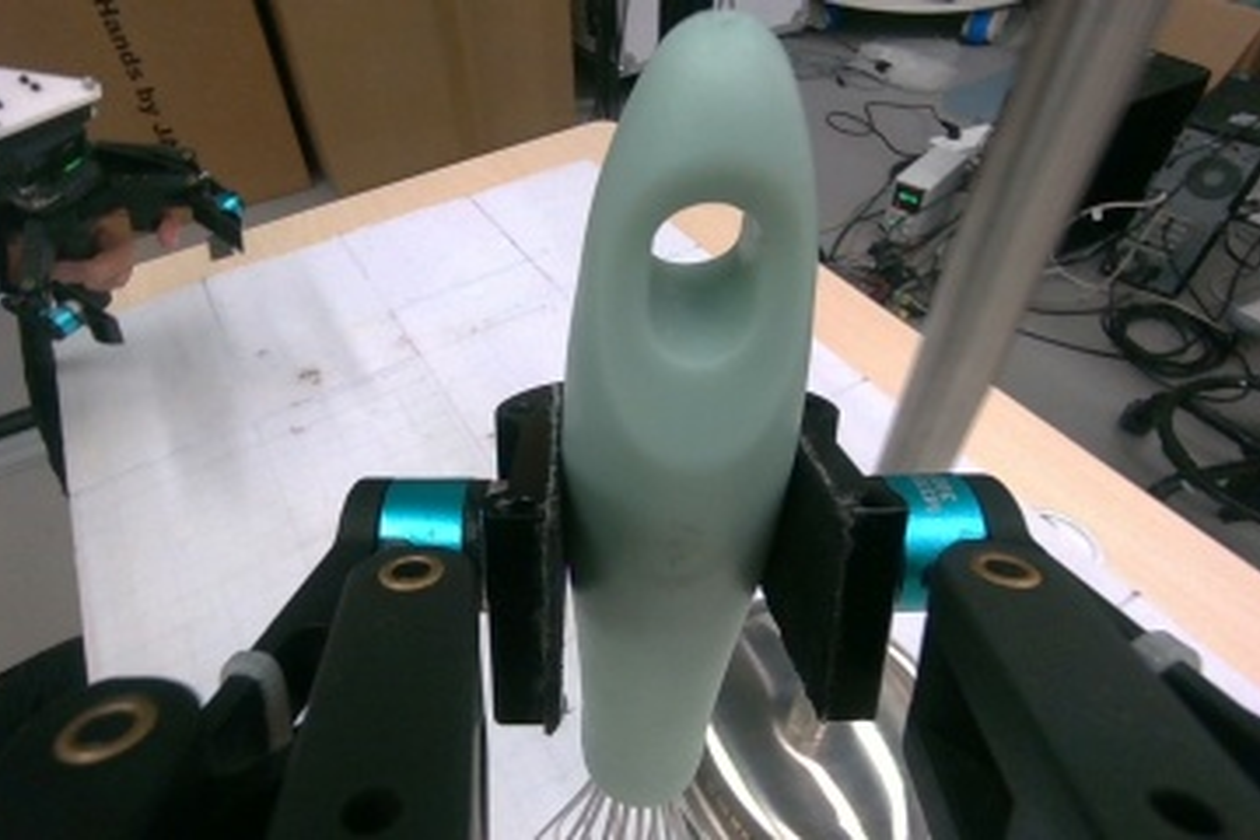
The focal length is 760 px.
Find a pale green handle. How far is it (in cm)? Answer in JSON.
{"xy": [691, 334], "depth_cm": 7.6}
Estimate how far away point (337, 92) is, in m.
1.861
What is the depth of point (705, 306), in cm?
7.8
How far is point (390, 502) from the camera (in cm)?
8.4
